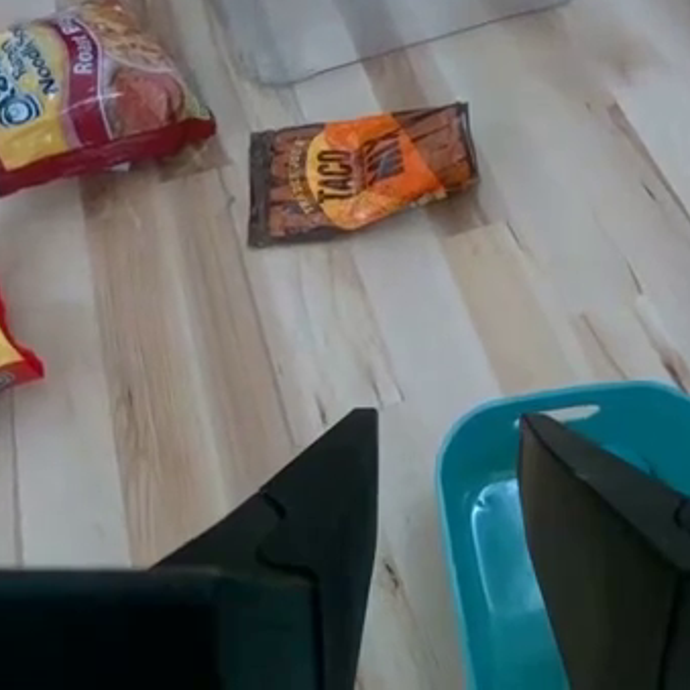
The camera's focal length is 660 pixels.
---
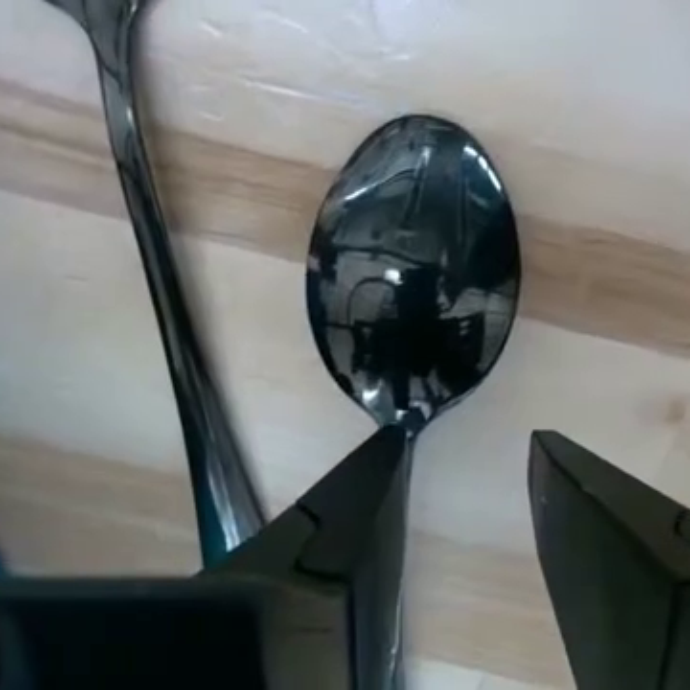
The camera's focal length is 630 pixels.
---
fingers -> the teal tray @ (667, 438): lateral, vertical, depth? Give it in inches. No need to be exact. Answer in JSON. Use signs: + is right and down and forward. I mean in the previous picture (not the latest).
{"right_in": 4, "down_in": 3, "forward_in": 5}
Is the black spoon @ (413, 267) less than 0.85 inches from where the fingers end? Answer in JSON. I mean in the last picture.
{"result": false}
